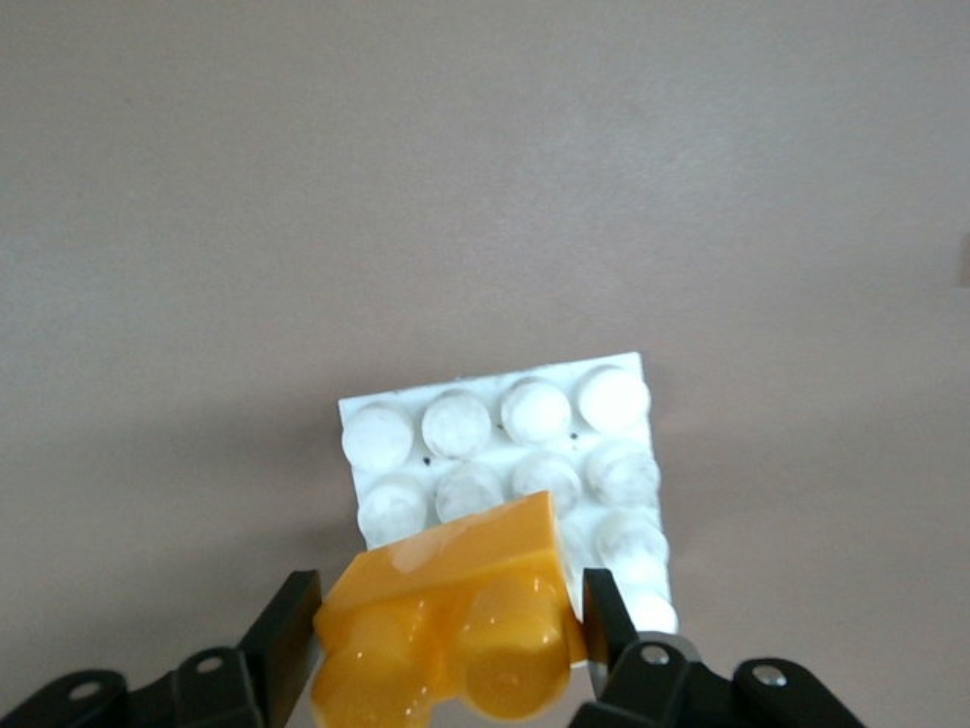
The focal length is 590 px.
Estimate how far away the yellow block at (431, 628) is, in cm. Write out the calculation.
Actual size: about 5.8 cm
Opposite edges: (323, 654), (568, 597)
Apparent size = sqrt((568 - 323)^2 + (654 - 597)^2) = 252 px
Distance = focal length * actual size / apparent size = 590 * 5.8 / 252 = 13.6 cm
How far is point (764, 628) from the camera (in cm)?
26.1
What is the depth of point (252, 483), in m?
0.25
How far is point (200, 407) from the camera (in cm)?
24.5
